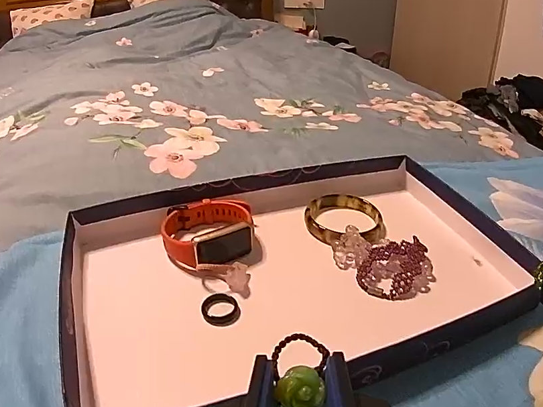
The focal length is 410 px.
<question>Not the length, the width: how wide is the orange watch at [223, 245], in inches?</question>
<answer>2.4 inches</answer>
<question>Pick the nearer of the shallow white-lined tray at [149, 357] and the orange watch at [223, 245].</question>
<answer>the shallow white-lined tray</answer>
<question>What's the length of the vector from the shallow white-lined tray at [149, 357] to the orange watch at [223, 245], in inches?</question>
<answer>3.6 inches</answer>
